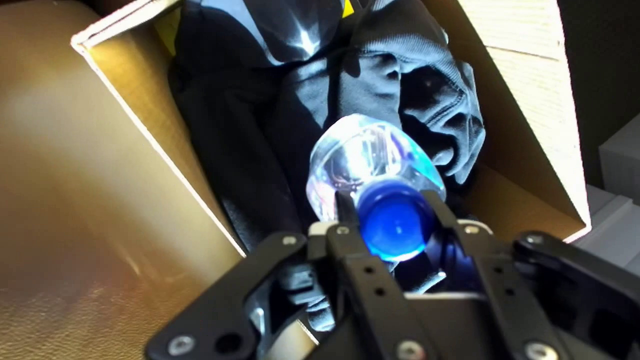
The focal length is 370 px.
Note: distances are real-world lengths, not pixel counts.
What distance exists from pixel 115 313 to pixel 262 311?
173mm

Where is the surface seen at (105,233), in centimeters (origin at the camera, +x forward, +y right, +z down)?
(24.1, -14.2, 3.5)

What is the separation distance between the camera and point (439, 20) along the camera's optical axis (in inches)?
17.81

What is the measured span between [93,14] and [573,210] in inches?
22.06

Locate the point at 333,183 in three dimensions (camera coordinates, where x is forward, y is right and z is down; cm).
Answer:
(19.6, 0.6, 0.2)

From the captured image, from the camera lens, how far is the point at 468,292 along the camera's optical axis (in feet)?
0.359

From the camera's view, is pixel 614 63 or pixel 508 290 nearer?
pixel 508 290

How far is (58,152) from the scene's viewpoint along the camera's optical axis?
241 millimetres

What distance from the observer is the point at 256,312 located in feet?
0.311

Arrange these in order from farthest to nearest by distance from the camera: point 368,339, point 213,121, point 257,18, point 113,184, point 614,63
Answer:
point 614,63
point 213,121
point 257,18
point 113,184
point 368,339

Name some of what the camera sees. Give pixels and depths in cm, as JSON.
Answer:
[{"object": "blue cap", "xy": [397, 227], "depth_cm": 15.1}]

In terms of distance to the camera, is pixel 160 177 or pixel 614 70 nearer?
pixel 160 177

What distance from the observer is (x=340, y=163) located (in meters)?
0.195

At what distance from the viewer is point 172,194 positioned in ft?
1.007

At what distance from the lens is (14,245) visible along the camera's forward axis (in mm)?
195

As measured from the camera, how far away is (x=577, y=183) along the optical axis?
375 millimetres

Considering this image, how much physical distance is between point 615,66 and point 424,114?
8.303 feet

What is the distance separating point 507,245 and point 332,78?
24.9cm
